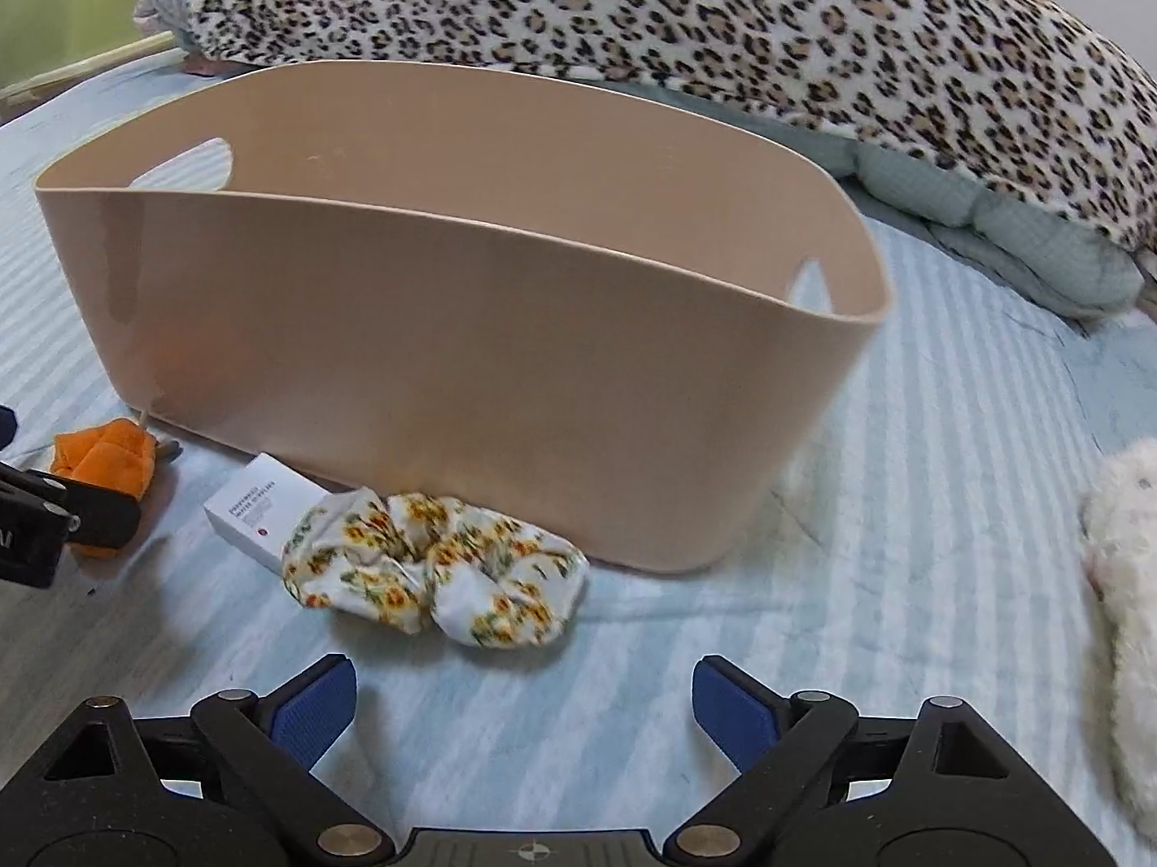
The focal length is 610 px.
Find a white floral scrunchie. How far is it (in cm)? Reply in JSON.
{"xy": [493, 578], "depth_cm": 17.2}
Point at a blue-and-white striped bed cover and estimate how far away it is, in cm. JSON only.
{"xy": [909, 564], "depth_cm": 21.9}
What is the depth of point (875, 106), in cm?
40.5
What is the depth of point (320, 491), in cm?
19.3
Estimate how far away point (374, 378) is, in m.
0.157
